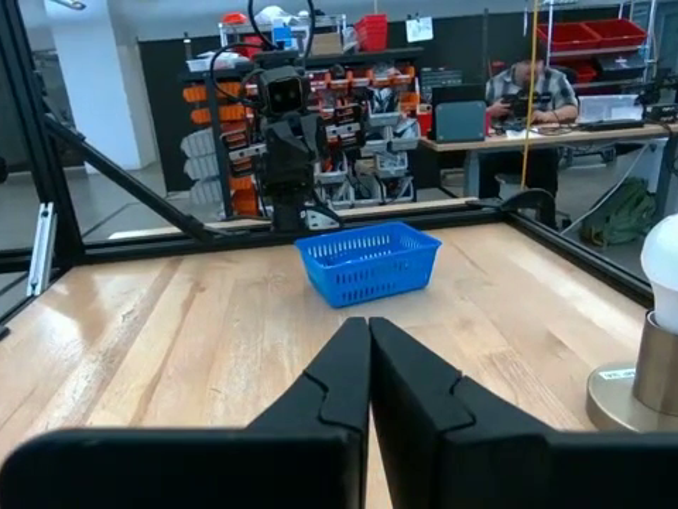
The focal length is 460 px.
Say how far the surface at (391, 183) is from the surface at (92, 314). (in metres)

2.24 m

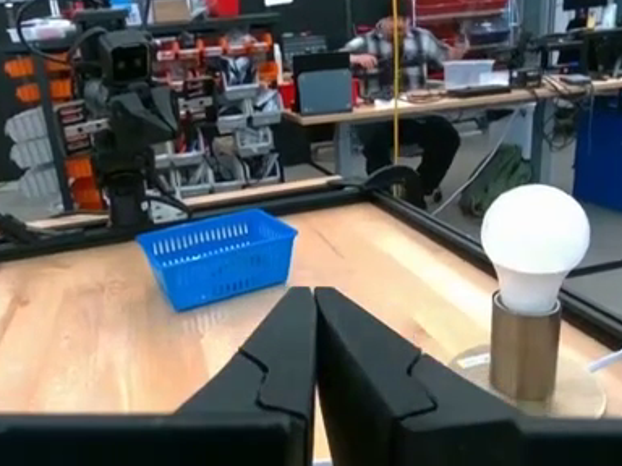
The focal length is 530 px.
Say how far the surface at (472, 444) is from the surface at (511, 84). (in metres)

3.31 m

